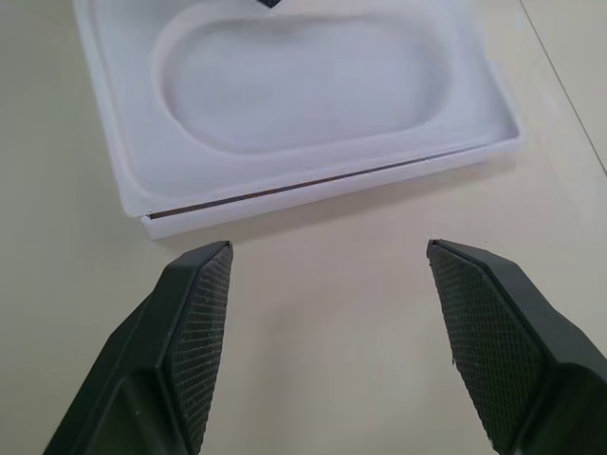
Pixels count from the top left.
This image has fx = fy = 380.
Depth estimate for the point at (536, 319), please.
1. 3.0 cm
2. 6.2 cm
2.
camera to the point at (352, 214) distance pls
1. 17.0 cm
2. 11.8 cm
1.
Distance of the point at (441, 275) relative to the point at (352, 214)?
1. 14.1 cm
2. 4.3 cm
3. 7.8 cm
3.
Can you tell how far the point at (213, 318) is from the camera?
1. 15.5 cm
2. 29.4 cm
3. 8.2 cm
3.
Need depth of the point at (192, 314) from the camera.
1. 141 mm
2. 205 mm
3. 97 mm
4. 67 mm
4.
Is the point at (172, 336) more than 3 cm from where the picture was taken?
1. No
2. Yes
2.
